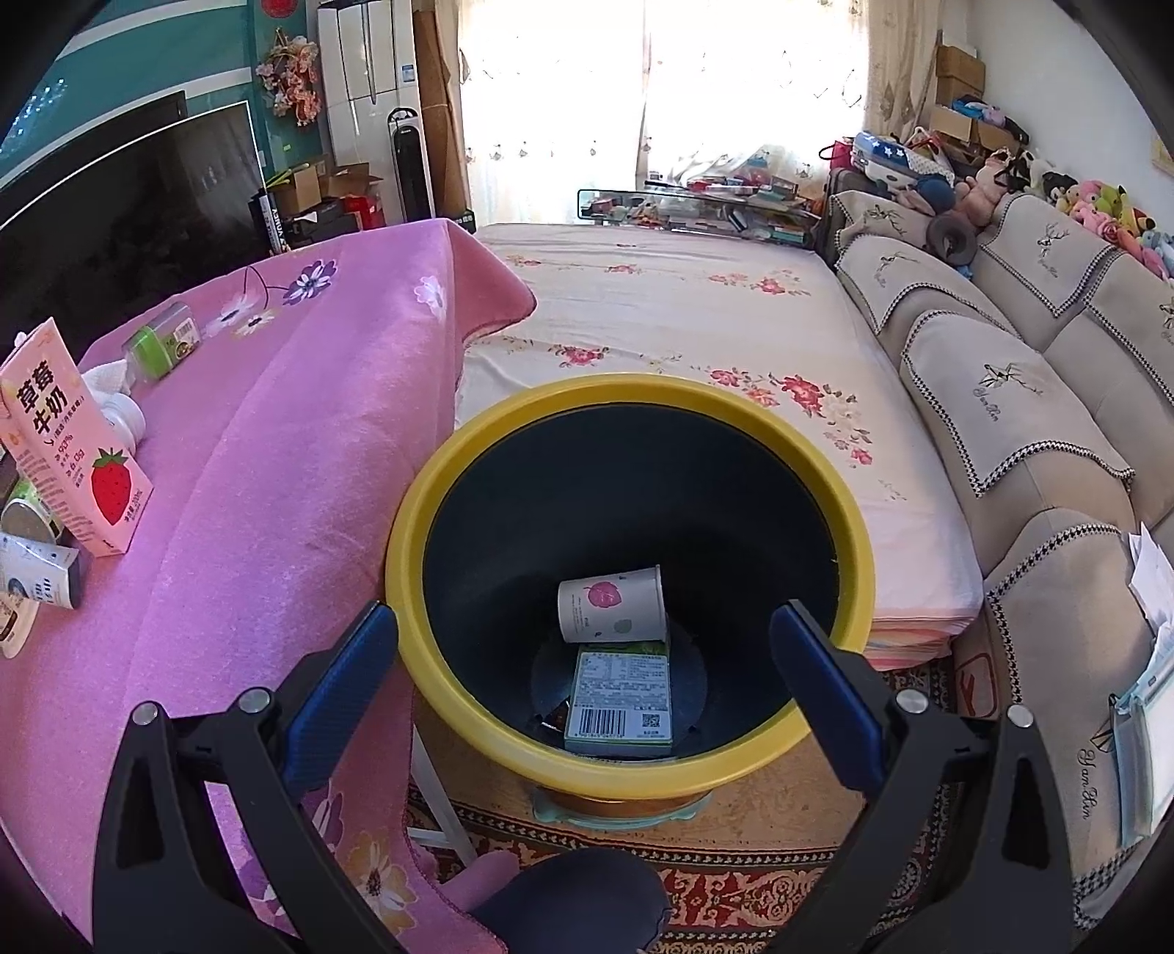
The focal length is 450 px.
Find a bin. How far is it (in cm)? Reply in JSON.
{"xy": [593, 475], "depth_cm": 29.5}
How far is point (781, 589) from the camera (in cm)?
24.4
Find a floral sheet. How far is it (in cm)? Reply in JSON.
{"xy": [752, 319], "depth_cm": 129.1}
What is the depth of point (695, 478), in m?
0.28
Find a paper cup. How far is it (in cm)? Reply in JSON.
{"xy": [617, 607], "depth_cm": 32.9}
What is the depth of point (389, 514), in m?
0.20
